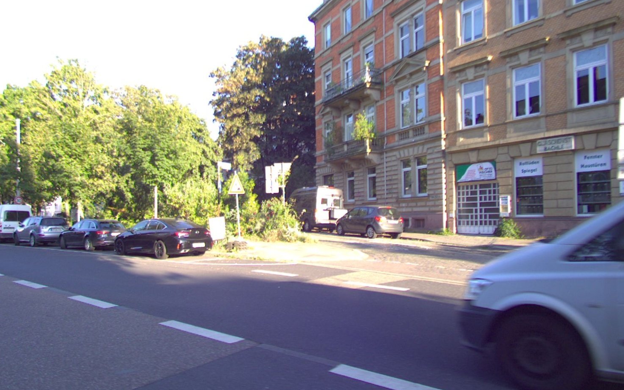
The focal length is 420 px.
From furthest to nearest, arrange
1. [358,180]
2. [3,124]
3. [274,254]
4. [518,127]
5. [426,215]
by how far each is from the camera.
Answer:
[3,124] → [358,180] → [426,215] → [518,127] → [274,254]

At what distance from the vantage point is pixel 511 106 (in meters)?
19.6

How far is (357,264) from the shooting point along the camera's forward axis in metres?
11.7

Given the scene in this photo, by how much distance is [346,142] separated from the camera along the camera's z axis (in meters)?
27.9

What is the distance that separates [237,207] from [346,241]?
22.7ft

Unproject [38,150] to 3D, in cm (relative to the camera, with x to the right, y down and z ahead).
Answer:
(-1847, -296, 2715)

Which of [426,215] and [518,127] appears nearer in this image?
[518,127]

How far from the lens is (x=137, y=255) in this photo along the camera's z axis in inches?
555

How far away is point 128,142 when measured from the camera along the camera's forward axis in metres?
18.6

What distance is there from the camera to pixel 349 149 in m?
27.1

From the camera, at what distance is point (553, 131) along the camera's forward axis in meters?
18.2

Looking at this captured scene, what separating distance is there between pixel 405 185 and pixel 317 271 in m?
16.1

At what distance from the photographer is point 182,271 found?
9748mm

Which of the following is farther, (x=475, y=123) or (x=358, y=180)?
(x=358, y=180)

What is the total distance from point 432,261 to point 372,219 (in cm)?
894

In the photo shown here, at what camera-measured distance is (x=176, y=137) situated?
20175 millimetres

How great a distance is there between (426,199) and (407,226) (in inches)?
74.8

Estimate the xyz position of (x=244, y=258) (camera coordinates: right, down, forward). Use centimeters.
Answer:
(-211, 191, 1296)

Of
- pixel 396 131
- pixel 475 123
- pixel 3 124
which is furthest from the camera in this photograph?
pixel 3 124

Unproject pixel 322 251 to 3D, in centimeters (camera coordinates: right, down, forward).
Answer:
(33, 186, 1435)

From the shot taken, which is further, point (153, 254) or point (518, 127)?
point (518, 127)

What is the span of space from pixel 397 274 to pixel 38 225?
20015 mm

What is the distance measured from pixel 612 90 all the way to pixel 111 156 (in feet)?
107
